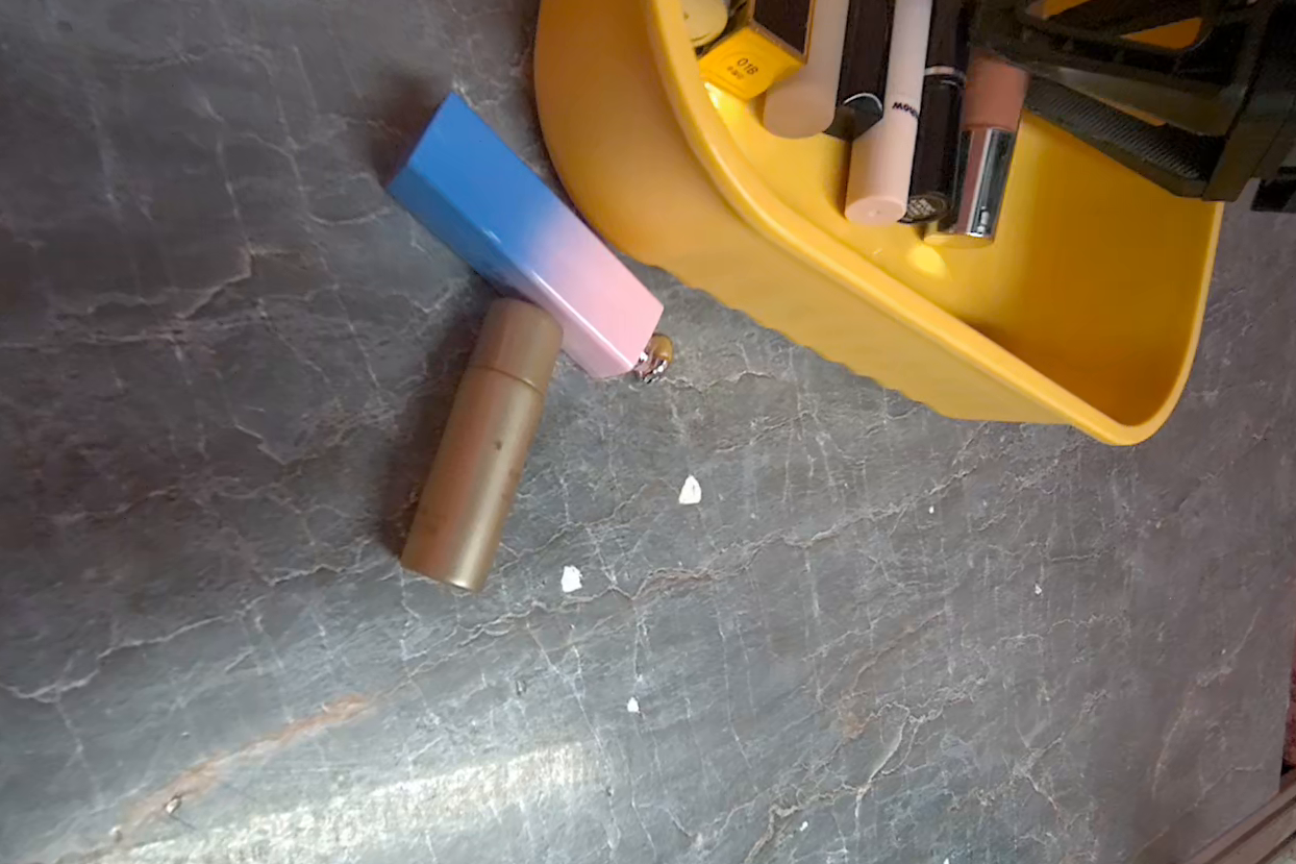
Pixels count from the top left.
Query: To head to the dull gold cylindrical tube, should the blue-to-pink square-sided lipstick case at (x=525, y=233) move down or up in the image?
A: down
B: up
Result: A
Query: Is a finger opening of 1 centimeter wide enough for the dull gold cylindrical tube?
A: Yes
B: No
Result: B
